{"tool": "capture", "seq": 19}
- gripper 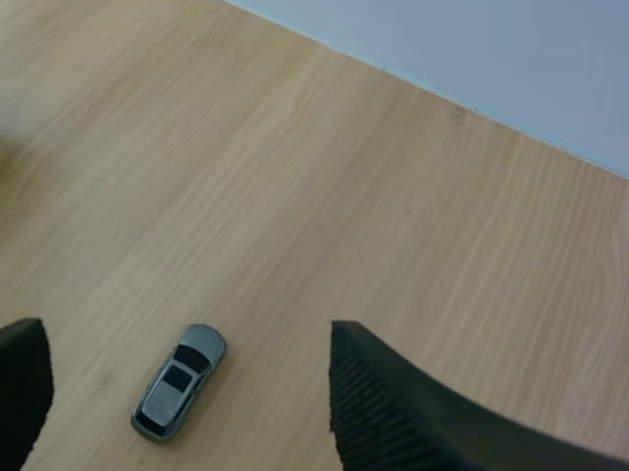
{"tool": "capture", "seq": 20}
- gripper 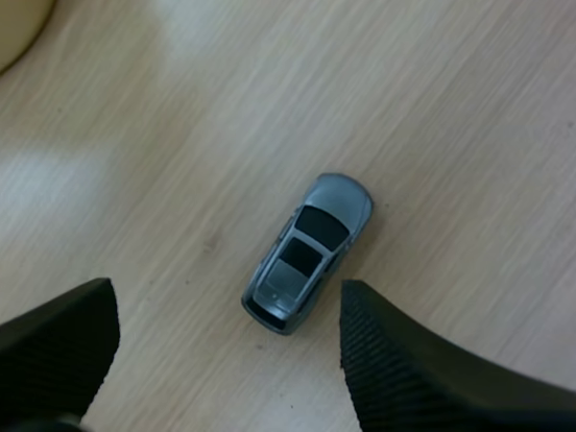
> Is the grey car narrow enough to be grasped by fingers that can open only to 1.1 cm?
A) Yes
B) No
B
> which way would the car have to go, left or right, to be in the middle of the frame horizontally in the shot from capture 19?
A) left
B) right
B
